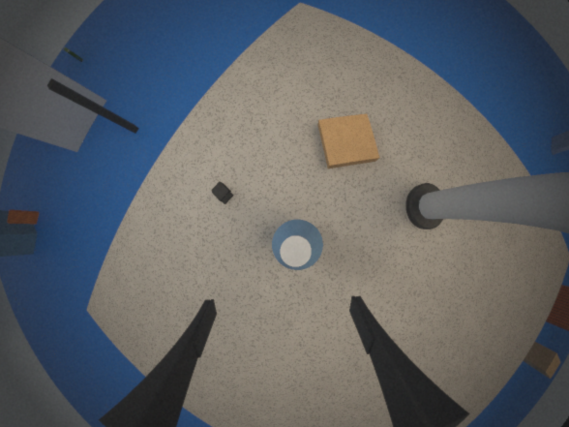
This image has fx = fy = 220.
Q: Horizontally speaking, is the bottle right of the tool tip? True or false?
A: true
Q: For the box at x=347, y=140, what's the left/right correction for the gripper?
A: 12.2 cm to the right
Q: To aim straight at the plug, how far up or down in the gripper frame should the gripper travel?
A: 1.9 cm up
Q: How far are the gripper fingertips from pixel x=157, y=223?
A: ~41.9 cm
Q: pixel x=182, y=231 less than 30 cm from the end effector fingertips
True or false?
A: false
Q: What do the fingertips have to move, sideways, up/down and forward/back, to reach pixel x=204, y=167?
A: 15.5 cm to the left, 6.7 cm up, 33.7 cm forward
